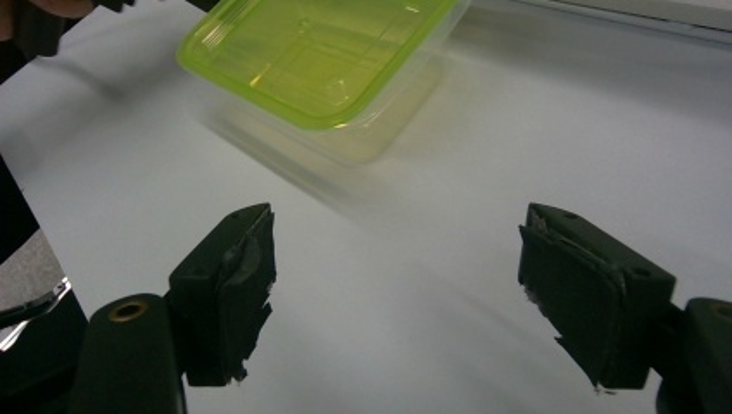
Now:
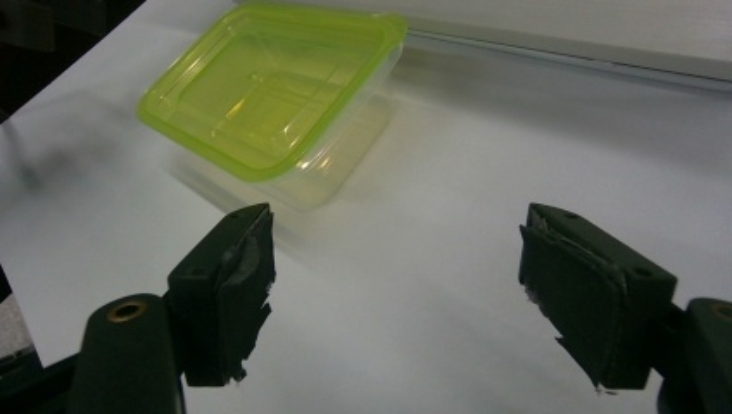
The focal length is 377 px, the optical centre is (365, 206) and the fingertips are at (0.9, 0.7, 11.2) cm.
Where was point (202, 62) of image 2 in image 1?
[244, 9]
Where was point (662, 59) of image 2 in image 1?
out of view
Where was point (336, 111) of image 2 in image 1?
[392, 71]
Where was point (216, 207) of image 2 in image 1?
[254, 159]
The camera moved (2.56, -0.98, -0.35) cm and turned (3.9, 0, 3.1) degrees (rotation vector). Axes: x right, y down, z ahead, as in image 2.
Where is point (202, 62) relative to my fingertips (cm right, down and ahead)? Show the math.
In image 1: (244, 9)
Lens distortion: small
Without the rotation = (244, 9) rotated by (-3.9, 0, -3.1) degrees = (238, 47)
Disparity in x = 238 − 202 = 36 px
Pixels from centre = 238 − 365 = -127 px
Depth = (focal length × move right − pixels from centre × move ahead) / disparity = (377 × 2.56 − (-127) × (-0.35)) / 36 = (965.12 − 44.45) / 36 = 920.67 / 36 = 25.6 cm
Right of the camera = (x − centre x) × depth / focal length = (202 − 365) × 25.6 / 377 = -11.1 cm
Down from the camera = (y − centre y) × depth / focal length = (62 − 206) × 25.6 / 377 = -9.8 cm
From the fingertips = (right, down, depth) − fingertips = (-11.1, -9.8, 25.6) − (0.9, 0.7, 11.2) = (-12.0, -10.5, 14.4) cm
Is that point where the fingertips would close? no
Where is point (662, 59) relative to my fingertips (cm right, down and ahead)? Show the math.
In image 1: out of view, so can't triangulate
Depth ≈ 16.8 cm
Right of the camera ≈ 13.4 cm
Down from the camera ≈ -6.6 cm
From the fingertips = (right, down, depth) − fingertips = (13.4, -6.6, 16.8) − (0.9, 0.7, 11.2) = (12.5, -7.3, 5.6) cm
Is that point where the fingertips would close? no
